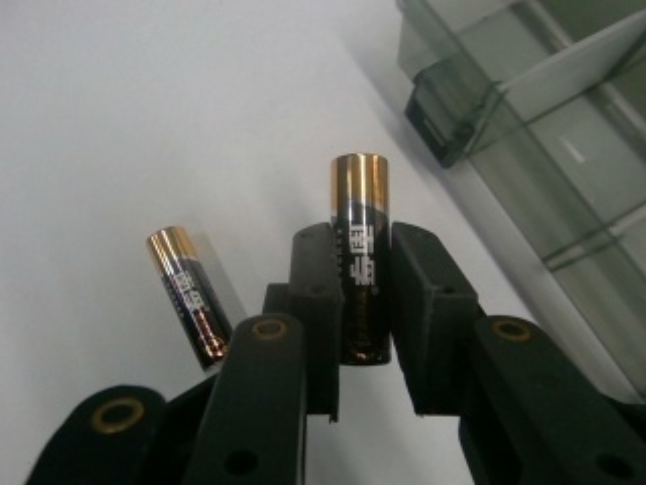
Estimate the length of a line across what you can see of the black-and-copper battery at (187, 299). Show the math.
Real span: about 1.2 cm
Edges: (175, 305), (210, 289)
Span in the image = sqrt((210 - 175)^2 + (305 - 289)^2) = 38 px
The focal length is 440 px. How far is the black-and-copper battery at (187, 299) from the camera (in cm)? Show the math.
Depth = focal length * real span / span in the image = 440 * 1.2 / 38 = 13.9 cm
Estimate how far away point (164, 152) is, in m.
0.171
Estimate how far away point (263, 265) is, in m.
0.157
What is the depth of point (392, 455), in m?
0.138
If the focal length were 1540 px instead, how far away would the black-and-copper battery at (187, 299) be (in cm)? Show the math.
Depth = focal length * real span / span in the image = 1540 * 1.2 / 38 = 48.6 cm
